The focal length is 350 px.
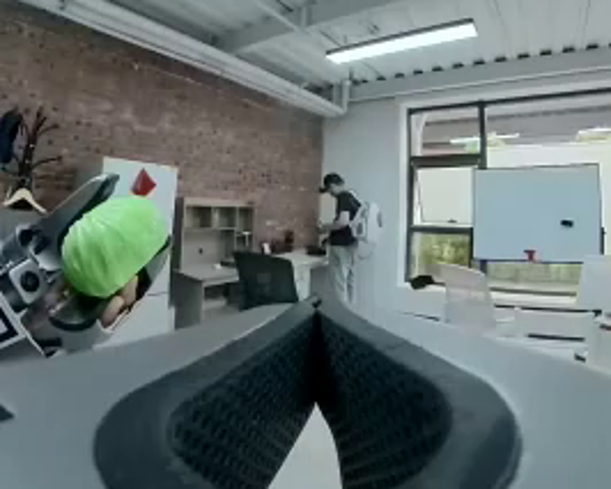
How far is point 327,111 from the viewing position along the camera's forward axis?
3.835m

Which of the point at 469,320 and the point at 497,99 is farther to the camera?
the point at 497,99

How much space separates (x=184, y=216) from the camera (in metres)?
2.745

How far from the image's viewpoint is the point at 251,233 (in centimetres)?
338.3

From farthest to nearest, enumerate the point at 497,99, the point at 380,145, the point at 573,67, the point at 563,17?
the point at 380,145
the point at 497,99
the point at 573,67
the point at 563,17

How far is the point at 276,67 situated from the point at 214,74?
85.6 cm

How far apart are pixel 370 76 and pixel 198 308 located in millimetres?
3020

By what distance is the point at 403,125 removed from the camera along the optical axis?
12.219ft

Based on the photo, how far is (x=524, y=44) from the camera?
2.400 meters

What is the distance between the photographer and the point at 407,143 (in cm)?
380.0

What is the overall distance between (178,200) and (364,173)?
89.41 inches

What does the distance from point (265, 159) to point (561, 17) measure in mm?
3041

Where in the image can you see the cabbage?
(118, 242)

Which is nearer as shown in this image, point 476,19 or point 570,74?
point 476,19

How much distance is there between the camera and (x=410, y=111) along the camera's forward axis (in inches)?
149.00

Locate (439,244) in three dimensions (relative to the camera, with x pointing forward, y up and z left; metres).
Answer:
(3.866, -0.046, -1.516)

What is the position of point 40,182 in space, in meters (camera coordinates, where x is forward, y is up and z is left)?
(1.935, 0.296, 1.720)

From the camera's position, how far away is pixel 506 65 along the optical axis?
2.790 meters
